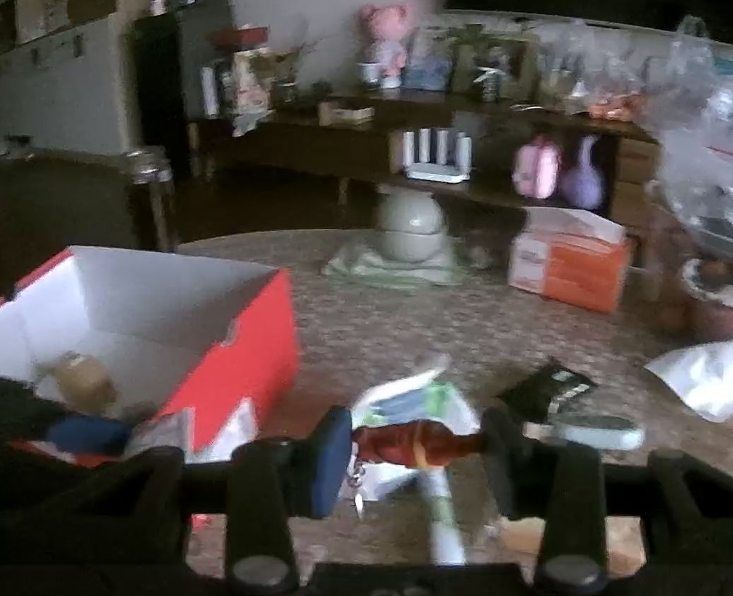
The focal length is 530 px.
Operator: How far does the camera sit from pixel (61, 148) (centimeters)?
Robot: 334 centimetres
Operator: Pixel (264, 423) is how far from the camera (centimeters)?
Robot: 44 centimetres
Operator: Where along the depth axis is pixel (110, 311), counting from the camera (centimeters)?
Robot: 55 centimetres
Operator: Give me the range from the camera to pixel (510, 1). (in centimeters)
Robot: 171 centimetres
